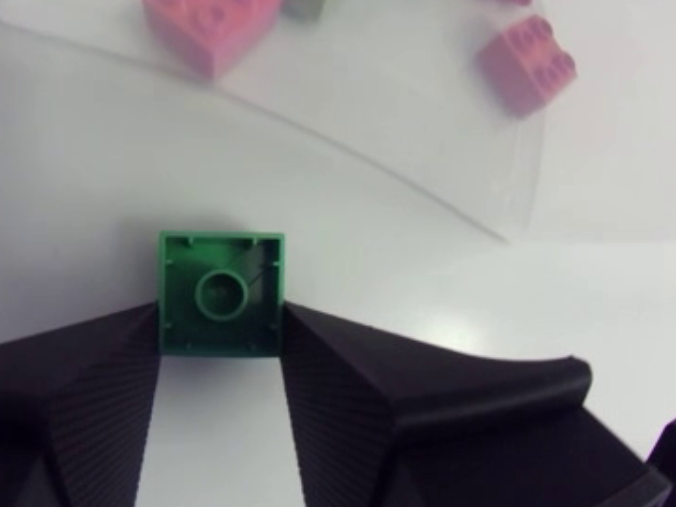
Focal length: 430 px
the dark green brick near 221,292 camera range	10 centimeters
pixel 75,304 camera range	11 centimeters
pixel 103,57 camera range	12 centimeters
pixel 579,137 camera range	18 centimeters
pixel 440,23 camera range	16 centimeters
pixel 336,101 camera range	14 centimeters
